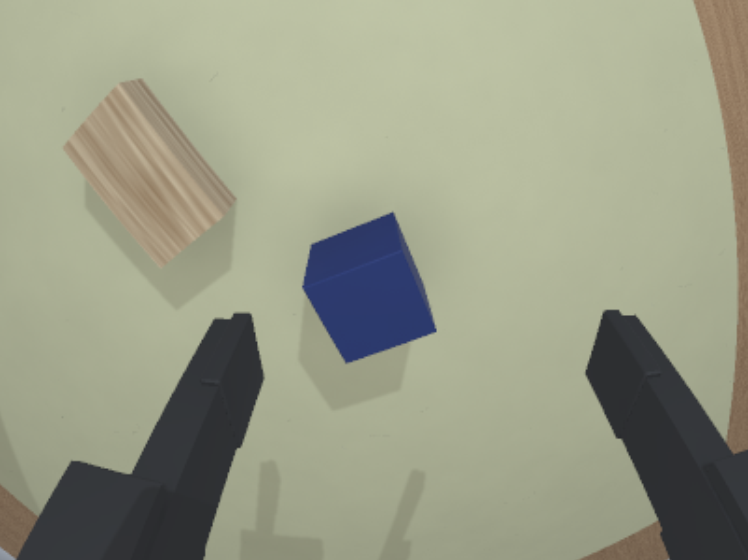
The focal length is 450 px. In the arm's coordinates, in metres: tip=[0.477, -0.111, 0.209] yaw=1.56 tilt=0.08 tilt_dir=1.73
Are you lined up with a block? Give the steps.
Block: at (368, 290)
Where the gripper would land: (393, 199)
Error right in the image: about -0.014 m
Error up in the image: about -0.024 m
Image right, in the arm's axes = (cos(yaw), sin(yaw)) = (cos(1.56), sin(1.56)) = (0.011, 1.000)
Image up, in the arm's axes = (-sin(yaw), cos(yaw)) = (-1.000, 0.011)
Move = error right * image right + error up * image up = -0.014 * (0.011, 1.000) + (-0.024) * (-1.000, 0.011) = (0.024, -0.014) m
Goal = tip + move = (0.477, -0.111) + (0.024, -0.014) = (0.501, -0.125) m
Distance to move = sqrt(0.024^2 + (-0.014)^2) = 0.028 m
Lined up (within 0.02 m)? 0.028 >= 0.02, so no
